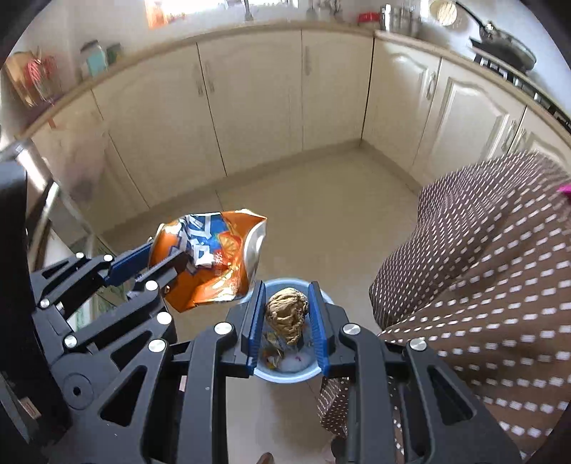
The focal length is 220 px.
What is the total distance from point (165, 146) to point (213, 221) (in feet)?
2.676

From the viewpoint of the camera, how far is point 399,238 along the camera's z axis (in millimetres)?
882

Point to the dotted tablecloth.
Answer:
(482, 286)

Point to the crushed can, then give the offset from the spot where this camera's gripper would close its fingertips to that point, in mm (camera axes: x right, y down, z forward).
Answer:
[214, 264], offset (-55, -12, 34)

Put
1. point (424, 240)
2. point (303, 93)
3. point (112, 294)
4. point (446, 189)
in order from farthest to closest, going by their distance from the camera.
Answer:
point (303, 93)
point (112, 294)
point (446, 189)
point (424, 240)

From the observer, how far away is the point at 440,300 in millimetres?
134

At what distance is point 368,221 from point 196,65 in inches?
38.02

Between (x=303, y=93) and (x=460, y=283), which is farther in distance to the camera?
(x=303, y=93)

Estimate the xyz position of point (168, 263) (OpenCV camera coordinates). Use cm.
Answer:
(-7.9, 2.0, 13.4)

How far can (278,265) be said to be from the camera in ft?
2.736

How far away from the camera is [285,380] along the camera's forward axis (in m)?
0.379

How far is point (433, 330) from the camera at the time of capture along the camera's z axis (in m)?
0.119

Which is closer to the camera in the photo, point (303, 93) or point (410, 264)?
point (410, 264)

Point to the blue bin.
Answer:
[286, 375]

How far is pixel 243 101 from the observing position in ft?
2.599

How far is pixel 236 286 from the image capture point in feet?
0.468

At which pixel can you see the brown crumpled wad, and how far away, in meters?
(287,314), 0.113 meters

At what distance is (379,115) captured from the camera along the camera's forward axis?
102.1 cm

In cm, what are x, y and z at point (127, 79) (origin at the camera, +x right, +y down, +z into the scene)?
(-56.1, -55.2, 48.6)

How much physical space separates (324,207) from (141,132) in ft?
2.861

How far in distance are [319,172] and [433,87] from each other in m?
0.753

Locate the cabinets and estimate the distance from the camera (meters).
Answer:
[250,100], 0.800 meters
